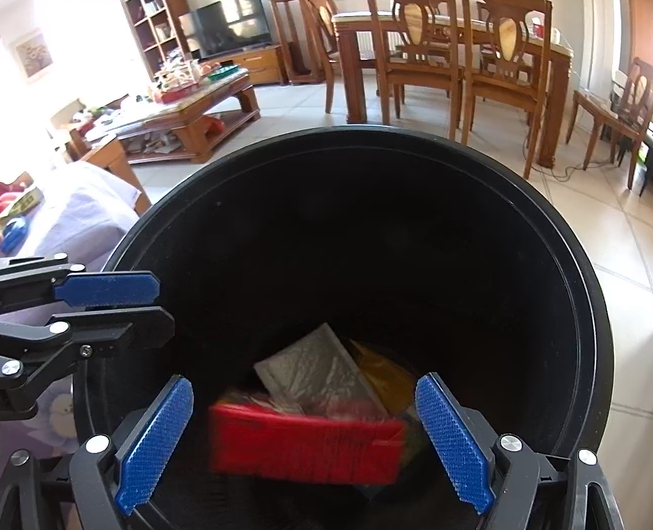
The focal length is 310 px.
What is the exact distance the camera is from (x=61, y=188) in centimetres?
30.6

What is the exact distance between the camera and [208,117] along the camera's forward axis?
1865mm

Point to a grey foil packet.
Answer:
(319, 369)

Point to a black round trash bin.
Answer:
(595, 324)

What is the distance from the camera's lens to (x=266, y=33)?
2683 millimetres

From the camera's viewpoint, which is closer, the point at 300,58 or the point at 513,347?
the point at 513,347

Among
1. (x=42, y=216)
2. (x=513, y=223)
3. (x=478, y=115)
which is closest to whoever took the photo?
(x=513, y=223)

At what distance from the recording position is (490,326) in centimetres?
19.1

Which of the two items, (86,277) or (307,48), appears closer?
(86,277)

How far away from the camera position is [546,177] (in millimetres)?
1399

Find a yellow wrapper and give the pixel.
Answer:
[387, 374]

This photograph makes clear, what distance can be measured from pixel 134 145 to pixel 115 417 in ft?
9.15

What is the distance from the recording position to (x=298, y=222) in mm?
243

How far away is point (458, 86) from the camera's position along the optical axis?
1328 millimetres

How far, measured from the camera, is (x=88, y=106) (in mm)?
2548

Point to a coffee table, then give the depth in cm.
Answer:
(179, 108), 157.6 cm

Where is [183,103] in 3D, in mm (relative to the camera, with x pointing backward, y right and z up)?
(-1605, -858, 1038)

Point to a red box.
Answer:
(304, 444)

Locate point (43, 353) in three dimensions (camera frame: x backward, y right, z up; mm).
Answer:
(-73, -101, -28)

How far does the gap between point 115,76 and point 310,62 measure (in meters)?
2.69

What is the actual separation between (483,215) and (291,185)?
136 millimetres

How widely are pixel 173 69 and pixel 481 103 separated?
2.54m
